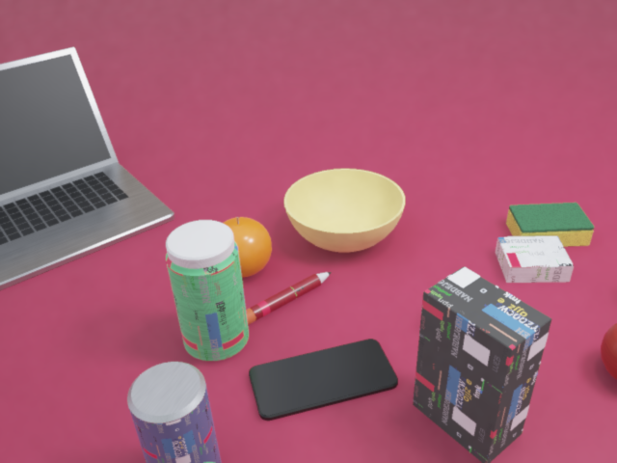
The actual distance between the can seen at (174, 415) and the jar seen at (207, 289) is close to 6.6 in.
The segment joining the surface at (90, 244) and the box seen at (477, 362) has a length of 23.3 in.
The distance between the lens and the jar seen at (207, 289) is 25.0 in.
